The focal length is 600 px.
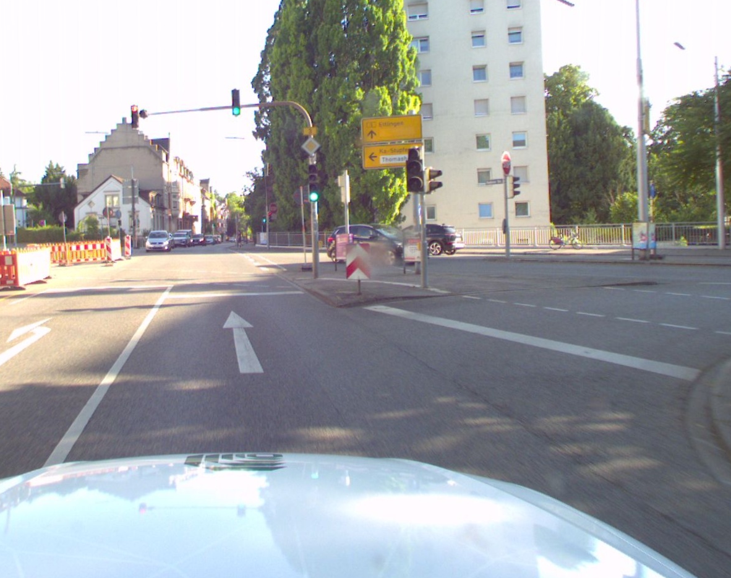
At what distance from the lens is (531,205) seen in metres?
51.5

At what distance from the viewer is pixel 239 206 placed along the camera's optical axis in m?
74.0

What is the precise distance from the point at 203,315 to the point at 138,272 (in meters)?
12.2

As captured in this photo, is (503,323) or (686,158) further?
(686,158)

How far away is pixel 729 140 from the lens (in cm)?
3246

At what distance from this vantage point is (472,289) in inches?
589

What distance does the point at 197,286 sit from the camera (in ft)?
53.5

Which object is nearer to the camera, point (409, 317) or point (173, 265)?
point (409, 317)

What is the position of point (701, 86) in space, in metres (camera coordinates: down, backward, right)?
(-10.16, -33.93, 16.12)

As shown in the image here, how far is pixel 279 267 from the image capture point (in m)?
24.1

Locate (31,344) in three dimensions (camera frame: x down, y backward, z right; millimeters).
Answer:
(825, -7834, -4767)

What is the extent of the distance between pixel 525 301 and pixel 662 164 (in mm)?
25437

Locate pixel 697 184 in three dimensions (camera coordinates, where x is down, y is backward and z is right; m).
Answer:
(-5.48, -34.95, 16.12)

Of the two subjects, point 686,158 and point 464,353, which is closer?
point 464,353

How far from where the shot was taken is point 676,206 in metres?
80.3

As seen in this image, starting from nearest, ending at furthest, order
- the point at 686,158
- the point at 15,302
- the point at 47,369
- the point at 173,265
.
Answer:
the point at 47,369 < the point at 15,302 < the point at 173,265 < the point at 686,158

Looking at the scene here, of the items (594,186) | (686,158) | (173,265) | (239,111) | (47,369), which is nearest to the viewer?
(47,369)

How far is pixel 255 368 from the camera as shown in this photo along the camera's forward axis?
677cm

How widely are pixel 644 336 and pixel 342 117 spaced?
4119 centimetres

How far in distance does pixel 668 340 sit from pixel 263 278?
38.9ft

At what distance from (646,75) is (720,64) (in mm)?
13950

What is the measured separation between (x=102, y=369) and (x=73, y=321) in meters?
4.22

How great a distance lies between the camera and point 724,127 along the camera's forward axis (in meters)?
30.4
